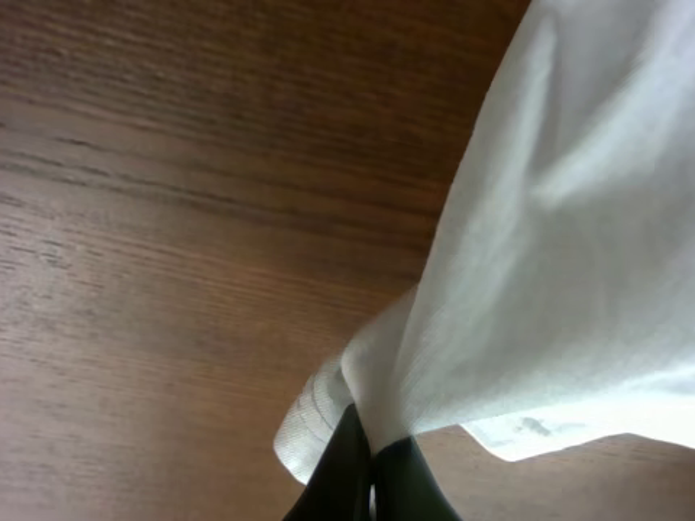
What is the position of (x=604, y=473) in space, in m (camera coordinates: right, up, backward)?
(0.110, -0.091, -0.193)

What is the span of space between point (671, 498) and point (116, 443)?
0.239 m

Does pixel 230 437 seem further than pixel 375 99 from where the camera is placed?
Yes

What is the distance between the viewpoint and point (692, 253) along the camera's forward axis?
141 millimetres

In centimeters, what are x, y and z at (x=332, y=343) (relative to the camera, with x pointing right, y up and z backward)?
(-0.5, -2.8, -15.7)

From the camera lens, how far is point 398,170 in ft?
0.411

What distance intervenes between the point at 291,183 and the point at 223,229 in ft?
0.081

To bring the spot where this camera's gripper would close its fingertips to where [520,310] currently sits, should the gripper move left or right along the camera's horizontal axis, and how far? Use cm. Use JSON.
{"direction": "right", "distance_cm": 5.1}

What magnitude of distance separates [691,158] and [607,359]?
0.226 ft

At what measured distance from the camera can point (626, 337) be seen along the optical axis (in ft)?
0.498

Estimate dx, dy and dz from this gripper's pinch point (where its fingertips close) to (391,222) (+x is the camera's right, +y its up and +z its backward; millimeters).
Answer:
(7, 45, -38)

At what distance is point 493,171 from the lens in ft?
0.418

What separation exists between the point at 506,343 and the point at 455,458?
6.1cm

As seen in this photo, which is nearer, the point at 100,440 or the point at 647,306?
the point at 647,306

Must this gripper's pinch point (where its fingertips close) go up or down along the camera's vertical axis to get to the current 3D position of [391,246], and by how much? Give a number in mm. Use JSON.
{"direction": "up", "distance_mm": 38}

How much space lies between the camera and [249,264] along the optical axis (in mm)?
142

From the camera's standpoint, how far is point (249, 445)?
0.184 m

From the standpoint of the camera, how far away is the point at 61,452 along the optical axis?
189 millimetres

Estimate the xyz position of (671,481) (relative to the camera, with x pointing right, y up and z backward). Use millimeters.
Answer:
(142, -97, -195)

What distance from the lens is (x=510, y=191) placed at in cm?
13.1

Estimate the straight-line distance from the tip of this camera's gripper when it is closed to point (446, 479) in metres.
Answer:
0.121

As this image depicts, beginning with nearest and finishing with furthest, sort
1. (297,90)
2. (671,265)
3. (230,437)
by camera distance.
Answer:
(297,90), (671,265), (230,437)

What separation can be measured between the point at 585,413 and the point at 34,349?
0.632 ft

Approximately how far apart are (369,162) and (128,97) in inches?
2.44

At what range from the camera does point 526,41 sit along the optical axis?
0.361 ft

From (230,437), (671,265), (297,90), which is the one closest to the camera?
(297,90)

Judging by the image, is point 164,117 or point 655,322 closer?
point 164,117
